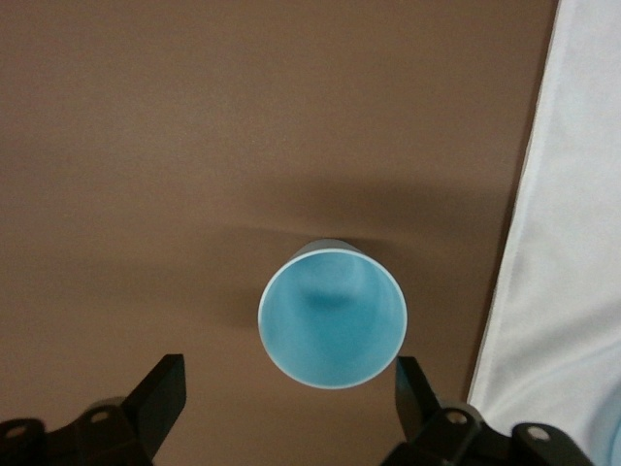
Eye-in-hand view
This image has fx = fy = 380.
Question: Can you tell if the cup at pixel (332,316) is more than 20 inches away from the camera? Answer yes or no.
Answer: No

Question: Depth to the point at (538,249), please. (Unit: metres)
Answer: 0.269 metres

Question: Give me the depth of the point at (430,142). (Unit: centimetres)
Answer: 25.7 centimetres

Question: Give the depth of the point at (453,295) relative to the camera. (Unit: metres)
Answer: 0.276 metres

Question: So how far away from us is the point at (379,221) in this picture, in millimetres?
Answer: 267 millimetres

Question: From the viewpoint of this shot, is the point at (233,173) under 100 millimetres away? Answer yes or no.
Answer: No

